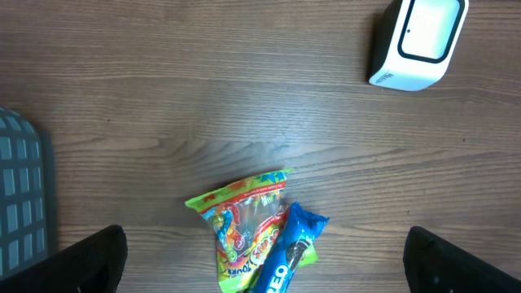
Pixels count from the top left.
How far to go forward till I'm level with the white barcode scanner in centimeters? No need to be exact. Digits only. -> 31
For the white barcode scanner, what's the left/right correction for the gripper in centimeters? No need to be exact. Digits only. Use signs: + is right. -> 21
Is the target, the gummy bag near (x=242, y=208), left or right of where the fingers are? -> left
Still short of the gummy bag near (x=242, y=208) after the jaws advance 12 centimetres straight ahead? True or false? -> true
Vertical offset of the white barcode scanner w.r.t. gripper axis, tool frame. Measure in centimeters. No need to be exact. Digits only. Count down as positive. -> -7
